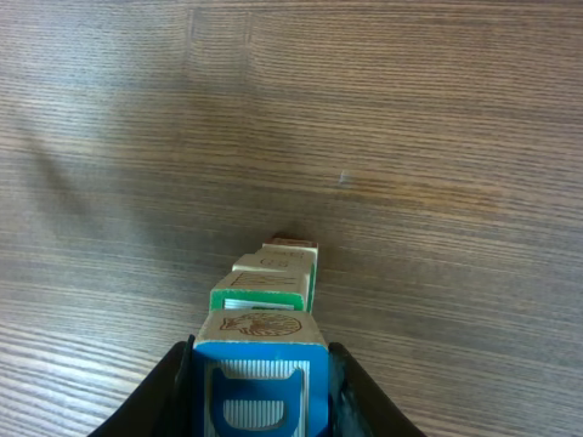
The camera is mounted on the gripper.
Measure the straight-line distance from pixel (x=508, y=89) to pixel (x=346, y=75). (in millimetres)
89mm

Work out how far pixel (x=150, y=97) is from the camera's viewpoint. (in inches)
10in

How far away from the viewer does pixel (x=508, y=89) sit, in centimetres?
23cm

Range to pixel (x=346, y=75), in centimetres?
23cm

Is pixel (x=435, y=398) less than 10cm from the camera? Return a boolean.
false

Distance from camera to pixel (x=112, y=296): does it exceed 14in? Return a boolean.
false

